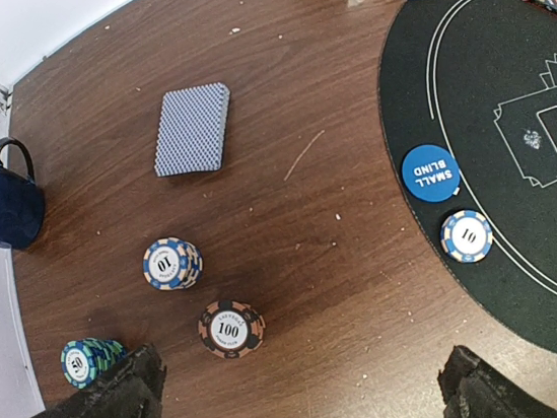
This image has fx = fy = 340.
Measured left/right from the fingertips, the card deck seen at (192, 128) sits 9.9 cm left.
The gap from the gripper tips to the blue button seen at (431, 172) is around 21.0 cm.
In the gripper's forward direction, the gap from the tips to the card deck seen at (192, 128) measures 23.0 cm.
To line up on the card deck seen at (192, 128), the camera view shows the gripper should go up.
